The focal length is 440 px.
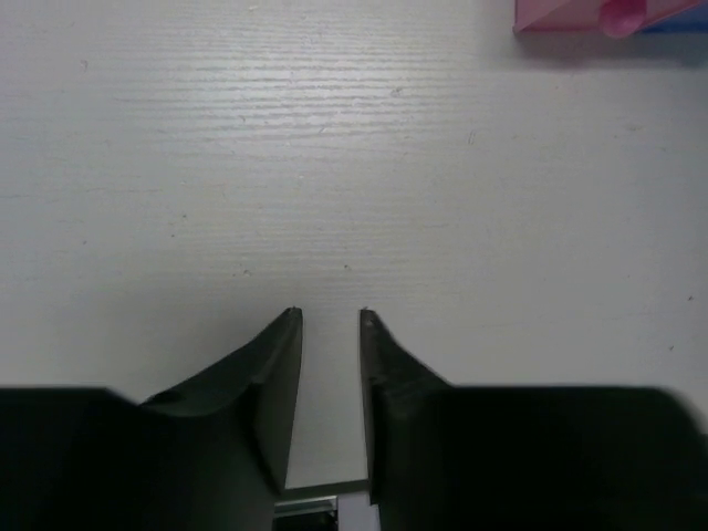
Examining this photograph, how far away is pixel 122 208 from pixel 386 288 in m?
0.144

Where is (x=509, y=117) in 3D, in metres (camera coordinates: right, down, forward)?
(0.091, -0.085, 0.241)

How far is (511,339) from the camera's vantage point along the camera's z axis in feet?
0.873

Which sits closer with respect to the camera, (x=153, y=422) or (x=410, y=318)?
(x=153, y=422)

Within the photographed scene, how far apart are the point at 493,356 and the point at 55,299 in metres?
0.246

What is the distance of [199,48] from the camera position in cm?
20.9

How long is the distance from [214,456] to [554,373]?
0.885 feet

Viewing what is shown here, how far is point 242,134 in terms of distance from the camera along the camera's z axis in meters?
0.219

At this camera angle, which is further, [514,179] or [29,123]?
[514,179]

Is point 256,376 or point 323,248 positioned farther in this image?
point 323,248

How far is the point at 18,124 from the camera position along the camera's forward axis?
0.202m

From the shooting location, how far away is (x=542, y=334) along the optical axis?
26.9 centimetres

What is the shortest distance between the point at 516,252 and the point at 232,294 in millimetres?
165

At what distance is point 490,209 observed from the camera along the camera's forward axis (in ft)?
0.815

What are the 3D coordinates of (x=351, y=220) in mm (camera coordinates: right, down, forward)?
(3, -27, 236)

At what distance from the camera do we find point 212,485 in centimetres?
6.1

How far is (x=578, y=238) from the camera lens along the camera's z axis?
26.1 centimetres

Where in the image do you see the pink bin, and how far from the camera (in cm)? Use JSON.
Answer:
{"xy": [558, 18], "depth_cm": 21.5}
